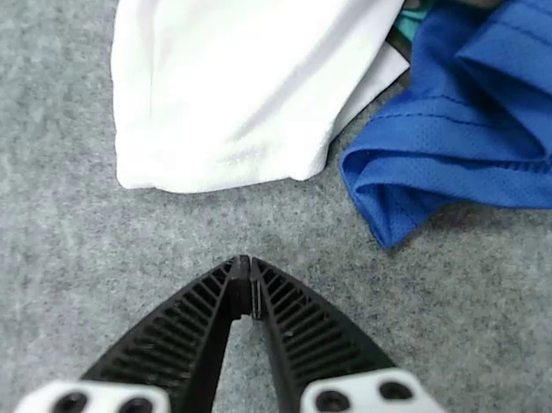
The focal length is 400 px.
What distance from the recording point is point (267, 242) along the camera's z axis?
13.7 centimetres

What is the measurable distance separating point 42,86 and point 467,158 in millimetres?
147

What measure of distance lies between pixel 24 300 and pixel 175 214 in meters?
0.06

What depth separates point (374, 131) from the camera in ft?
0.41

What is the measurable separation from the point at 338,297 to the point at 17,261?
112mm

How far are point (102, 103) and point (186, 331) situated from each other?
95mm

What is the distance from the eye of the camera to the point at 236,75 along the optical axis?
13.2 cm

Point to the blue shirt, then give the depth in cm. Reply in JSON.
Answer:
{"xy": [467, 146], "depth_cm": 11.7}

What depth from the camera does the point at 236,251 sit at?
0.14 m

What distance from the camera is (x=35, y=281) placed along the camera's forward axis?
0.14 meters

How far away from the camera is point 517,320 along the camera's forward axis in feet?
0.44

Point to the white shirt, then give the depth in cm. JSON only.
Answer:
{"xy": [231, 85], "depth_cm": 13.2}

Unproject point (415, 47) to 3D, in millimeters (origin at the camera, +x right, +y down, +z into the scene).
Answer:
(45, -51, 130)

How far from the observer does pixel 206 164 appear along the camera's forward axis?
132mm

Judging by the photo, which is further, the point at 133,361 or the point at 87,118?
the point at 87,118

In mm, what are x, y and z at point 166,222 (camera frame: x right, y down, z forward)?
(-38, 5, 138)

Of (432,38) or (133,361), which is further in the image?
(432,38)

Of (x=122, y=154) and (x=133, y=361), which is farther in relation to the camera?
(x=122, y=154)

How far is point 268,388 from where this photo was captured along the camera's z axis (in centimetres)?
13.2
